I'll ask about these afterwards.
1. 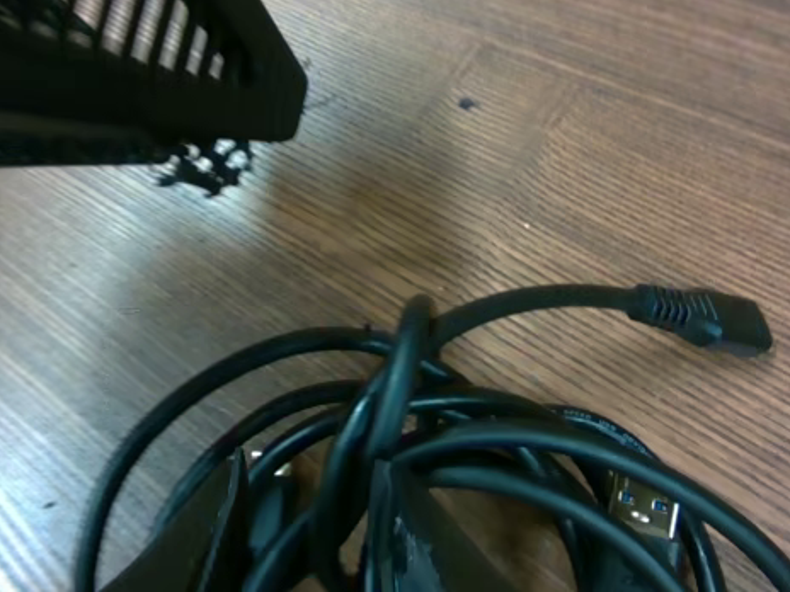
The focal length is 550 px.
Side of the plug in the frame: right.
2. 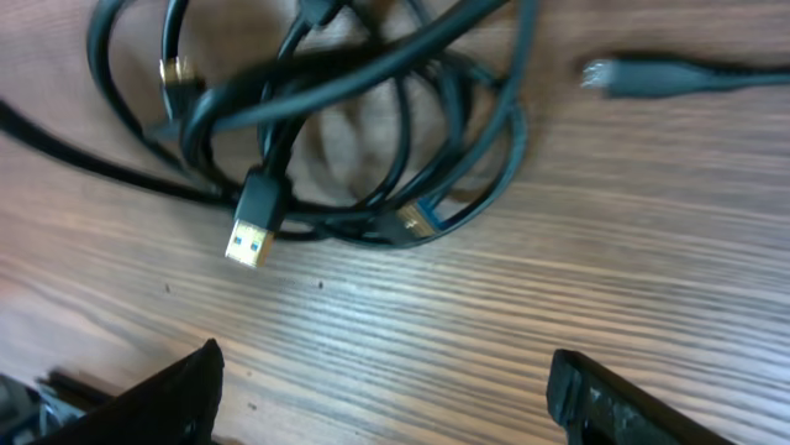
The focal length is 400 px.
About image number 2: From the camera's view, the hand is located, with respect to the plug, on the right.
